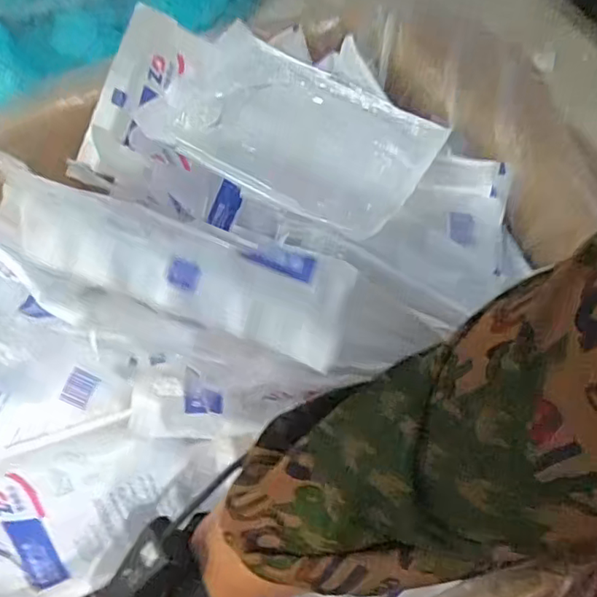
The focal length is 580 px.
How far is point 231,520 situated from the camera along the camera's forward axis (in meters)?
0.29

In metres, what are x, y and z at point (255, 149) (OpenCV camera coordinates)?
(-0.030, -0.104, 0.407)

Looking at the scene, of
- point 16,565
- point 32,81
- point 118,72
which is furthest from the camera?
point 32,81

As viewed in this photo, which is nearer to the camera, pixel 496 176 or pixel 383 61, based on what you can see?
pixel 496 176

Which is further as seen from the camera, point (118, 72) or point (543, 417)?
point (118, 72)

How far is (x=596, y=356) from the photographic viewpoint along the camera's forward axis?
0.18 metres

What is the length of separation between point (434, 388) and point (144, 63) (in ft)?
1.12

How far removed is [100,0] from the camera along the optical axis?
4.560ft

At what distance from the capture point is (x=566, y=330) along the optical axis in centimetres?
18.7

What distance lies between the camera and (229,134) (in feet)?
1.34

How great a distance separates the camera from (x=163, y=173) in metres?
0.46

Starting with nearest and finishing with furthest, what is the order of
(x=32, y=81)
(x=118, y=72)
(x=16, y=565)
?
(x=16, y=565) < (x=118, y=72) < (x=32, y=81)

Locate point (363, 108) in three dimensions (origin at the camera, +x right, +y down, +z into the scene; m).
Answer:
(0.047, -0.140, 0.430)

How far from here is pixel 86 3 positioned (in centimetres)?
140.0

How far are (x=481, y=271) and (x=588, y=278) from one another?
22.9 cm

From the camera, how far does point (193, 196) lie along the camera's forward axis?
18.89 inches

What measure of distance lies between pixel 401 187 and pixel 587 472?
0.25m

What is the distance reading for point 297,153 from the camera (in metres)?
0.41

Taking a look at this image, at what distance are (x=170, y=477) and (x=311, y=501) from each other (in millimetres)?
157

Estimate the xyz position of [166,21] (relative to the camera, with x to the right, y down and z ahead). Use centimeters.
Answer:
(-9.7, -20.3, 42.7)

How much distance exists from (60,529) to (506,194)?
0.38 metres

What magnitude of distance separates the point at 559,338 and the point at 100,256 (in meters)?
0.16

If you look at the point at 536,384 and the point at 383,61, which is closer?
the point at 536,384
